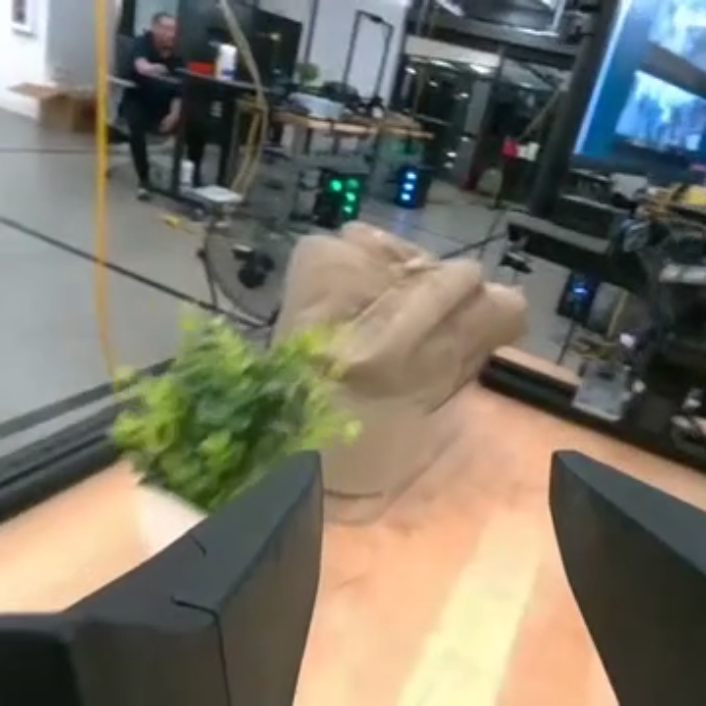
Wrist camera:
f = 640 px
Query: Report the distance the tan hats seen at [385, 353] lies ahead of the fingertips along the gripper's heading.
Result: 35 cm.
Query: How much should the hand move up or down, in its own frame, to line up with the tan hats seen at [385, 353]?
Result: 10 cm down.
